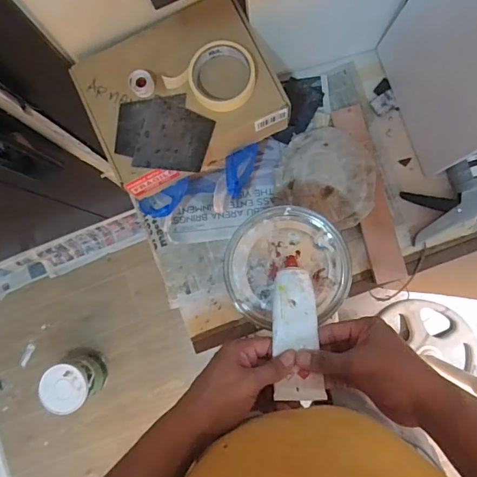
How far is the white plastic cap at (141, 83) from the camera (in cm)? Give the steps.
Edges: (141, 69), (141, 98)
Real size ≈ 4.2 cm
Size in pixels = 98 - 69 = 29 px
Focal length ≈ 410 px
Depth = focal length * real size / size in pixels = 410 * 4.2 / 29 = 59.4 cm
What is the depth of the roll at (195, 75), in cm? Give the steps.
Edges: (168, 89), (235, 42)
Real size ≈ 11.5 cm
Size in pixels = sqrt((235 - 168)^2 + (89 - 42)^2) = 82 px
Depth = focal length * real size / size in pixels = 410 * 11.5 / 82 = 57.5 cm
